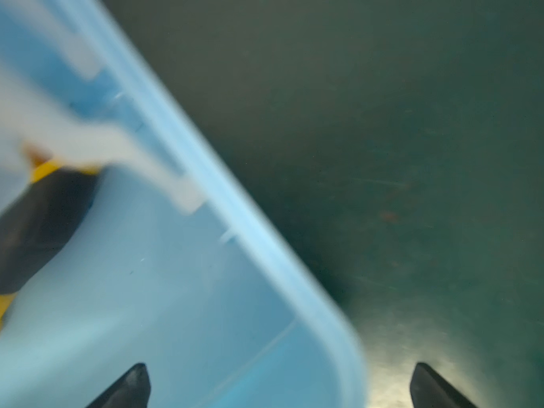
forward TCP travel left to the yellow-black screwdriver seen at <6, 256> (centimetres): 2.7
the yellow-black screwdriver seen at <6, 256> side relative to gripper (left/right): left
